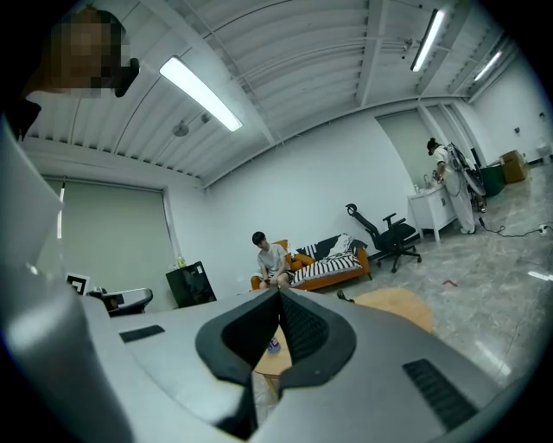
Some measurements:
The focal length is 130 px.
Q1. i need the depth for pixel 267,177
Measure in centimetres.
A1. 250.4 centimetres

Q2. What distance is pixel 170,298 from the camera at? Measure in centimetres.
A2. 150.6 centimetres

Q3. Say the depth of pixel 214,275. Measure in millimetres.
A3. 2291 millimetres

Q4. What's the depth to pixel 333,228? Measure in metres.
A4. 2.158 metres

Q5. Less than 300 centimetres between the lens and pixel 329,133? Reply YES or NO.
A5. YES

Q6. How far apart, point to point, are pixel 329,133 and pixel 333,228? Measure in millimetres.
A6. 1818 millimetres

